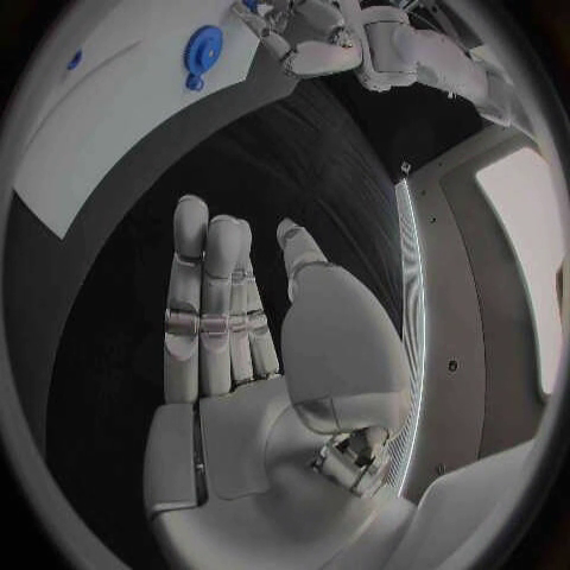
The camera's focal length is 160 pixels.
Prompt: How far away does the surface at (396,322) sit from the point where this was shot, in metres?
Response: About 1.40 m.

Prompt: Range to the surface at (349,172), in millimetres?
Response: Depth: 1311 mm.

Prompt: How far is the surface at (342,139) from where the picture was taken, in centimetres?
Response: Depth: 140 cm.

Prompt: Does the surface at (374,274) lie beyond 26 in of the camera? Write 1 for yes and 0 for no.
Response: 1

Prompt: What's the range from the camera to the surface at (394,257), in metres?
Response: I'd say 1.68 m.

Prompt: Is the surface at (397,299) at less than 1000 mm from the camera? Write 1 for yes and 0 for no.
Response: 0

